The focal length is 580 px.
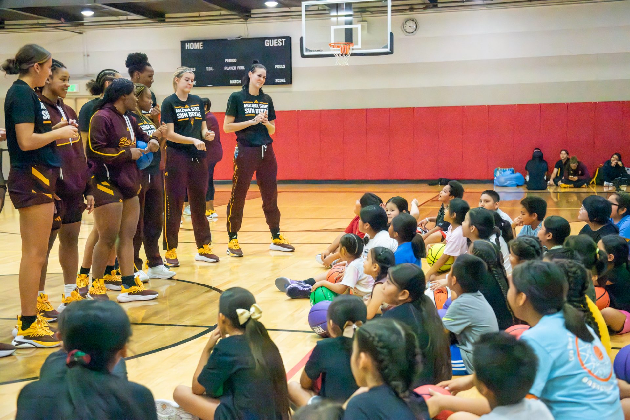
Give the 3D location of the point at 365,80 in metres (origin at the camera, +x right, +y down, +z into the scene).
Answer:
(1.26, -3.26, 14.52)

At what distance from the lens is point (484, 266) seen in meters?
2.91

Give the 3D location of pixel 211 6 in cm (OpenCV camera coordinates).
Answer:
(-236, -463, 1316)

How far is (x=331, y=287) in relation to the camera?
3756 mm

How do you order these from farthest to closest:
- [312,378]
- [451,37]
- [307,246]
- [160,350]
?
[451,37] > [307,246] > [160,350] > [312,378]

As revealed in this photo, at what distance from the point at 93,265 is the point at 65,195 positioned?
75 centimetres

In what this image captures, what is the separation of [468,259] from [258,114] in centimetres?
383

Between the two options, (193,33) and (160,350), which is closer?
(160,350)

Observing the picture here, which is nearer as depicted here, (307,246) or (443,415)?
(443,415)

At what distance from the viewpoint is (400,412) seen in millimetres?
1599

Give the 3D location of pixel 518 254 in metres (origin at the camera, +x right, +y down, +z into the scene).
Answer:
(1.16, 0.25, 3.30)

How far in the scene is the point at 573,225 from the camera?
7574 millimetres

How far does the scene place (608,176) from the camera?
12945 mm

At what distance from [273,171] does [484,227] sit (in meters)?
2.96

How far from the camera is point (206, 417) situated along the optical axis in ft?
7.88

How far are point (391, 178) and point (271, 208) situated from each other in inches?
344

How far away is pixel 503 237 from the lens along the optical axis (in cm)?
439

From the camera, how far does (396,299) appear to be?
8.70ft

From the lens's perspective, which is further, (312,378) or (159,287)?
(159,287)

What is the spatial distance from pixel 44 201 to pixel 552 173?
1248 cm

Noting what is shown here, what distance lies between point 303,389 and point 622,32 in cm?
1351

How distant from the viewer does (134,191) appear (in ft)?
14.4

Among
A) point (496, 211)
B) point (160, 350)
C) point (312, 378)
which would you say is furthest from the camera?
point (496, 211)
